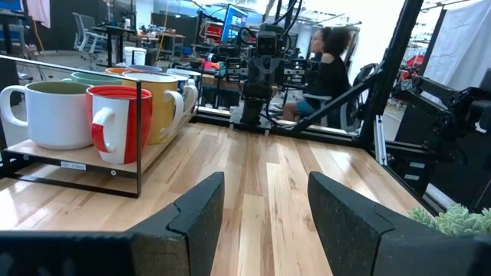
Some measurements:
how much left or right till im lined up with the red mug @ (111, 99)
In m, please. It comes to 0.187 m left.
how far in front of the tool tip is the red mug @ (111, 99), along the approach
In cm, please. 22.3 cm forward.
